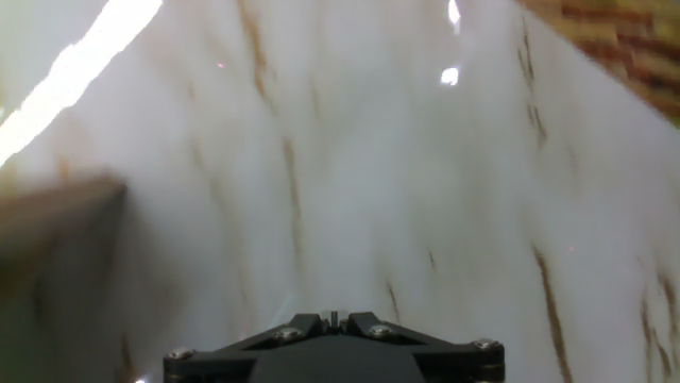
| the surface at (116, 218) range from camera | 32.7 centimeters |
| Euclidean distance the surface at (116, 218) to the surface at (532, 222) | 27.7 centimeters |
| the surface at (522, 183) distance from lens | 31.2 centimeters |
| estimated depth of the surface at (483, 169) | 31.5 centimeters |
| measured distance the surface at (522, 183) to the surface at (114, 87) | 28.4 centimeters |
| lens-to-surface at (114, 87) distance | 33.5 centimeters |
| Euclidean the surface at (483, 169)–the surface at (425, 121) | 4.9 centimeters |
